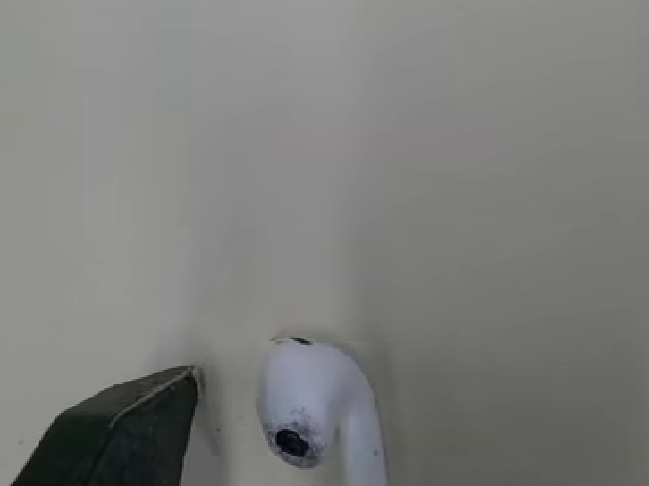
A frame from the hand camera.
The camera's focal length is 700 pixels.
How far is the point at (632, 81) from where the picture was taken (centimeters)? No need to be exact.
9 centimeters
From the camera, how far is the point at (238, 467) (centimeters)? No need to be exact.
10 centimeters
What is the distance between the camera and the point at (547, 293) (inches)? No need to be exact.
4 inches
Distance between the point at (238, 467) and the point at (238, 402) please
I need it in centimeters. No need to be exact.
1 centimeter
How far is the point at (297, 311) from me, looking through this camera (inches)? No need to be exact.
4 inches
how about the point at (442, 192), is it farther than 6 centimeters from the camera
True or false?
True
